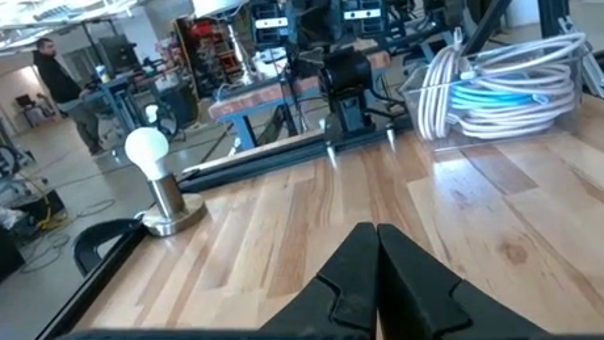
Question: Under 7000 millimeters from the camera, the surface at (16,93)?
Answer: yep

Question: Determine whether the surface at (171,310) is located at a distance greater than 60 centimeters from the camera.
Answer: nope

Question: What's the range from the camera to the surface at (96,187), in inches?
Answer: 155.8 inches

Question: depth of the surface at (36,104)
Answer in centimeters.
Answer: 420.7 centimeters

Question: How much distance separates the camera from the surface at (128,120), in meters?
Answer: 4.277 meters

